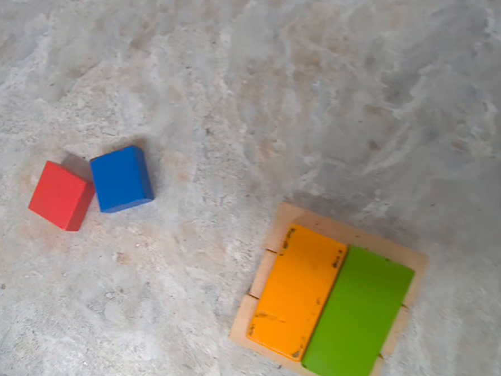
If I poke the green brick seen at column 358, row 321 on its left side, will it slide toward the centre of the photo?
no
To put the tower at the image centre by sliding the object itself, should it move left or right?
left
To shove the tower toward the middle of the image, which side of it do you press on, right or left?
right
